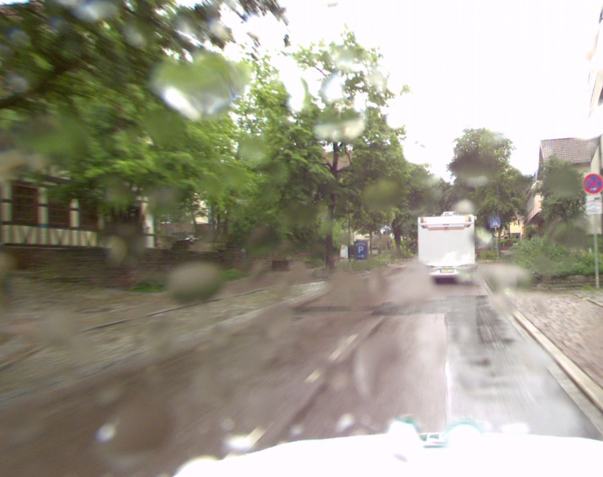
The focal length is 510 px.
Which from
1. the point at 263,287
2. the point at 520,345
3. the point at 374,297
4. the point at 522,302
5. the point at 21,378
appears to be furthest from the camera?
the point at 263,287

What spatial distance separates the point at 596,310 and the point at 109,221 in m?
20.9

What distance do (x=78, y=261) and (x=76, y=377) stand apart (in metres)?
13.1

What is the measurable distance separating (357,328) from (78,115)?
6.88m

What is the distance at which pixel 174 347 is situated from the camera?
8.90m

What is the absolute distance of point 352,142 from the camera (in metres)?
24.7

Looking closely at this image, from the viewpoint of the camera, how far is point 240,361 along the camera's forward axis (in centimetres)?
738

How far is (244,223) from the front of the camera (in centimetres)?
3213

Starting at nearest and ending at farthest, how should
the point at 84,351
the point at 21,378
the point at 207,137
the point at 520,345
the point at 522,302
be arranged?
the point at 520,345, the point at 21,378, the point at 84,351, the point at 522,302, the point at 207,137

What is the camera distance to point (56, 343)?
10184 millimetres

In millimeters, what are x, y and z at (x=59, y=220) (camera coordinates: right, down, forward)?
(-8901, -705, 22986)

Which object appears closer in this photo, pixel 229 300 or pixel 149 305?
pixel 149 305

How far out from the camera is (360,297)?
1539 cm

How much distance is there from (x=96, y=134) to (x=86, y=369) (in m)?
10.9

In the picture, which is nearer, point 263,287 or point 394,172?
point 263,287

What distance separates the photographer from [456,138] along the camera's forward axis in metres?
46.4

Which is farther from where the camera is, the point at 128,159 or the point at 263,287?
the point at 263,287

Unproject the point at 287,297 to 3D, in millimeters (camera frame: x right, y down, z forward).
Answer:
(-263, 1867, 16979)

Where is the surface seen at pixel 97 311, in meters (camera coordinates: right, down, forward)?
(-4.69, 1.77, 14.17)

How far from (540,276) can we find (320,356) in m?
9.80

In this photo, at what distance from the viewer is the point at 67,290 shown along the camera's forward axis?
18832 millimetres

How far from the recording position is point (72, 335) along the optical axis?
433 inches

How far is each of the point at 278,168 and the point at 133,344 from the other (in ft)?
47.9
